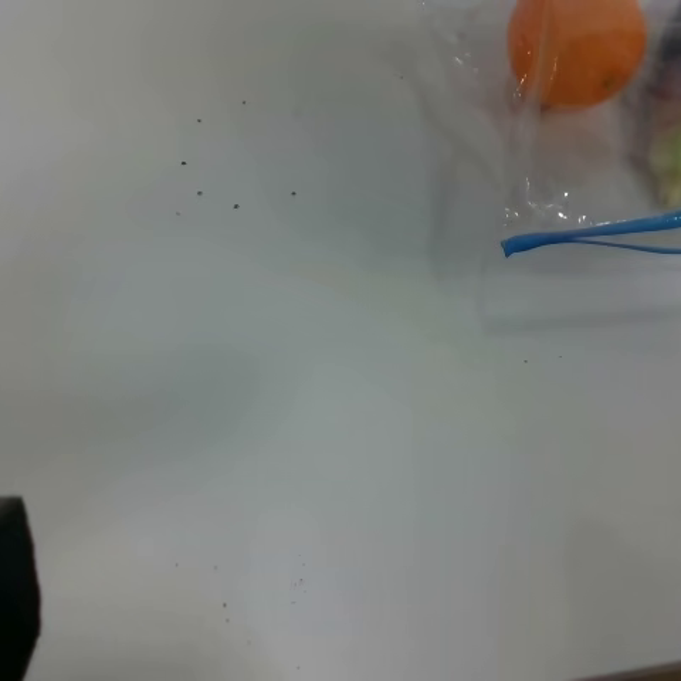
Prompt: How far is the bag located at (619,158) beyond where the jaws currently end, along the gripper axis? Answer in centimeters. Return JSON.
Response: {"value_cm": 28}

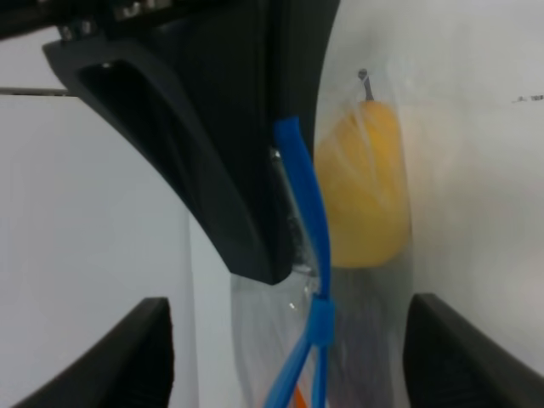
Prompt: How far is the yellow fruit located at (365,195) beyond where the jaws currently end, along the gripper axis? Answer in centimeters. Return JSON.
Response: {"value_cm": 12}

